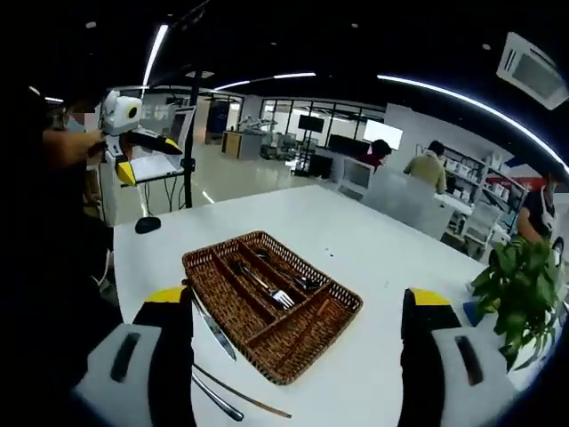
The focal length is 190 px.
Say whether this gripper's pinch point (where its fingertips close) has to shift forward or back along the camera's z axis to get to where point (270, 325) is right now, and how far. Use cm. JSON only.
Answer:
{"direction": "forward", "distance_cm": 14.7}

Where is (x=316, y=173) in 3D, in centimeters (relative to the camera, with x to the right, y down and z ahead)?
(56.1, -88.1, 490.9)

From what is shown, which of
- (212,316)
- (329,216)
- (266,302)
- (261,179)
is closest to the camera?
(212,316)

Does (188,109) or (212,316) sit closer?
(212,316)

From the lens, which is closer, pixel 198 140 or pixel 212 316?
pixel 212 316

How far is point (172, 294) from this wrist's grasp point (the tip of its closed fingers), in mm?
95

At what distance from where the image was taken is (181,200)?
244.5cm

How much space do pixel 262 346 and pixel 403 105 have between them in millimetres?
6043

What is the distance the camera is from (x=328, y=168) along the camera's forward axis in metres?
4.731

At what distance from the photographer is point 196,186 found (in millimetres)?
2986

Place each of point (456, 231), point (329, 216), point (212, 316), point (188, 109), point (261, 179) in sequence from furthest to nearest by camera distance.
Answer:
point (261, 179) → point (456, 231) → point (329, 216) → point (188, 109) → point (212, 316)

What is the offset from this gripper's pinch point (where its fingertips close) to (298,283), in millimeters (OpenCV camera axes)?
(-5, 131, 305)

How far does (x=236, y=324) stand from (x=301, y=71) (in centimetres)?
505.6

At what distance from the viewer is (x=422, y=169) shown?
1.804 m

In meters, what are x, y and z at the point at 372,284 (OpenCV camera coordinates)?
(0.218, 0.220, 0.473)

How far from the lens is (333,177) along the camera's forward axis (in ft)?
15.456

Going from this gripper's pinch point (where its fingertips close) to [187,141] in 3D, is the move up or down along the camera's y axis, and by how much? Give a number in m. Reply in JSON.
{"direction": "up", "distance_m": 0.352}

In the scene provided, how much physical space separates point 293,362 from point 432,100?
5803mm

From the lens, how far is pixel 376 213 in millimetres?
1012

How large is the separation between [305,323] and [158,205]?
105.09 inches

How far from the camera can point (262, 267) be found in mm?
438

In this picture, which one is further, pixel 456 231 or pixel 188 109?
pixel 456 231

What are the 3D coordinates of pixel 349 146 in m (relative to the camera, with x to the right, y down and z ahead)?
(1.510, -1.700, 4.913)

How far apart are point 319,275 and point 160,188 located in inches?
131.19

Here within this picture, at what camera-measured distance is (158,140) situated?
11.61 inches

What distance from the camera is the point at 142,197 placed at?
2188 mm

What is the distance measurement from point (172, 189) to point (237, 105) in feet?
15.107
